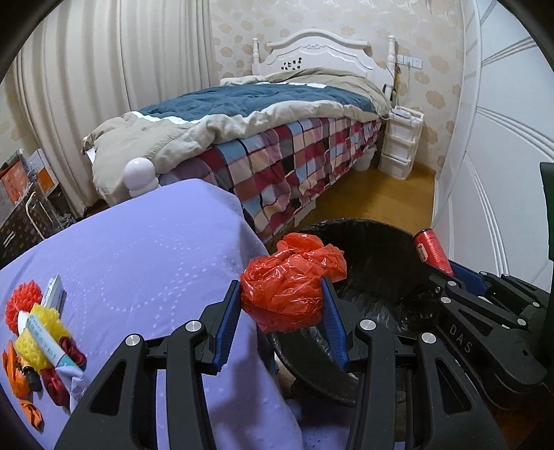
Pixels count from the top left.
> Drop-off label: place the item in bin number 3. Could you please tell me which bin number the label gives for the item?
Bin number 3
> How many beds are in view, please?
One bed
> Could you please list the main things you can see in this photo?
I can see a bed, curtains, a table with a purple cover, a round black bin, a crumpled red item in a gripper, and some small colourful items.
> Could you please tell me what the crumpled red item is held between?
Two black gripper fingers
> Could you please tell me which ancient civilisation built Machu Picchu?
Machu Picchu was built by the Inca civilisation.
> Which is closest to the camera between the purple tablecloth at 145,249 and the bin at 374,242? Answer in a sentence.
The nearer one is the purple tablecloth.
